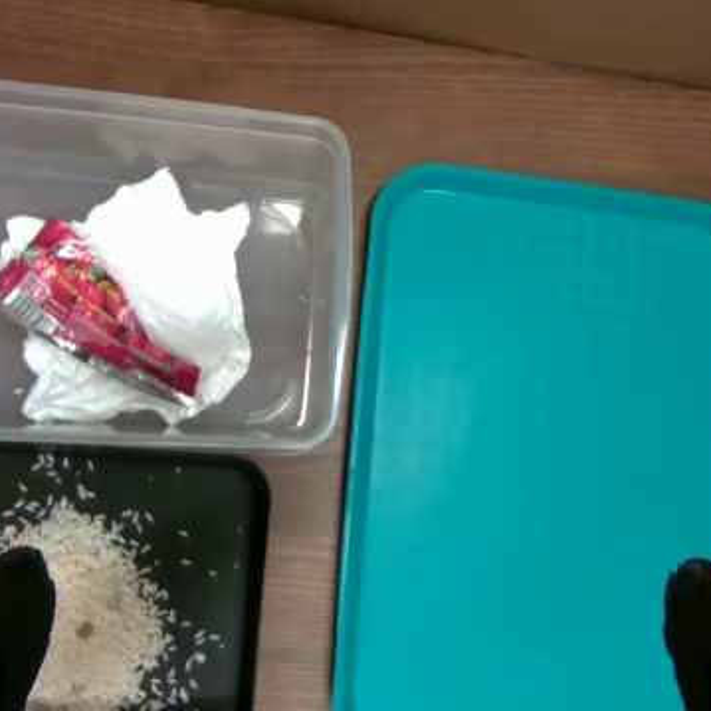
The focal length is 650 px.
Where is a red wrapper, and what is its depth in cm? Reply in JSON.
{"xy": [54, 288], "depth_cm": 37.8}
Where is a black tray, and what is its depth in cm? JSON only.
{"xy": [204, 492], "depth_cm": 42.3}
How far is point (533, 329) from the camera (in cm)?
47.3
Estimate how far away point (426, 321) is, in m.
0.462
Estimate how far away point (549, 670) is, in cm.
44.3
